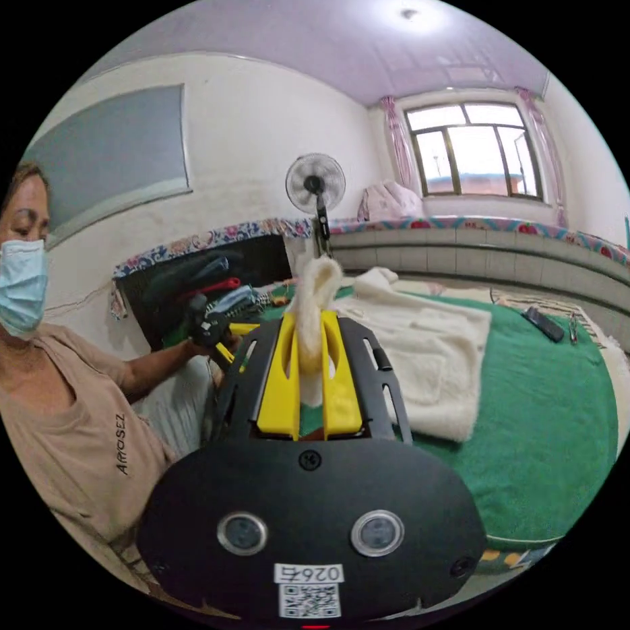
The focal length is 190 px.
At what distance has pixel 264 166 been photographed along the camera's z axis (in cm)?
150.4

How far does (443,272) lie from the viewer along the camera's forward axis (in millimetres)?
1355

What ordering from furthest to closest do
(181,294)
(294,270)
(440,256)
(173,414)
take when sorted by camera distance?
(294,270), (440,256), (181,294), (173,414)

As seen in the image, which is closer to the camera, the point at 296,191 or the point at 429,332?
the point at 429,332

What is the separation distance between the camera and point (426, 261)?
1424 millimetres

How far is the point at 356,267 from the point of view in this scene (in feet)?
6.442

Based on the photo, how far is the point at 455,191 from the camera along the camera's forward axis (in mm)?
2342

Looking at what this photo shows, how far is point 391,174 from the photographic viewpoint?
9.198 feet

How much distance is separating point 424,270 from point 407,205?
153.1 cm

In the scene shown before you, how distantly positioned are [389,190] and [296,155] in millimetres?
1480

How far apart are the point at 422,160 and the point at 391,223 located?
102.03 inches

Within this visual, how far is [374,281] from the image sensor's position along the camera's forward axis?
88.2cm

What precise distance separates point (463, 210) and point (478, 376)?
3492mm

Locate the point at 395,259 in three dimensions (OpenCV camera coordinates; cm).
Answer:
(75.0, -52.0, 161.9)

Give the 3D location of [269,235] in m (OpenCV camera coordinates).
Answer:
(-0.413, -0.717, 1.592)

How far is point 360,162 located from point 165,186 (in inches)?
112.30

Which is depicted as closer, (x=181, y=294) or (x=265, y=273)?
(x=181, y=294)

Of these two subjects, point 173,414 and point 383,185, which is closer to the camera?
point 173,414

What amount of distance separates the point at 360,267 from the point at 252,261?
1.094 m

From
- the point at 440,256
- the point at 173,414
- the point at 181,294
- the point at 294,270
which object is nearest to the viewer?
the point at 173,414

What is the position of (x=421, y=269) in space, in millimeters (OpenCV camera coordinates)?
(935, -404, 1483)

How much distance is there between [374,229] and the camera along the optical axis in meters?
1.622

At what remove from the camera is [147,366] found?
1.341 feet
